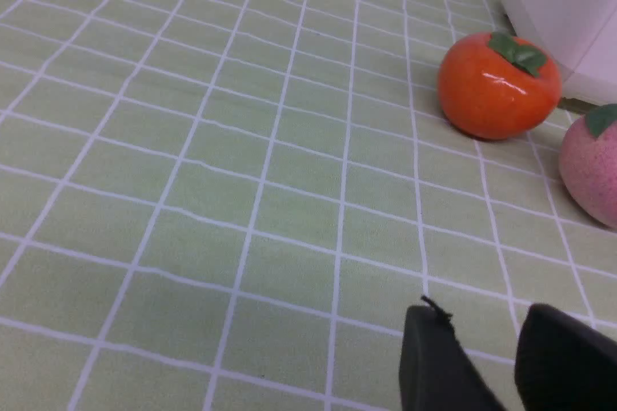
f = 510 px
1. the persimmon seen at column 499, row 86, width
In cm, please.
8.1 cm
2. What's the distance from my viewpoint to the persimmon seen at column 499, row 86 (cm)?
33.6 cm
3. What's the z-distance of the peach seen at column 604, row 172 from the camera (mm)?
310 mm
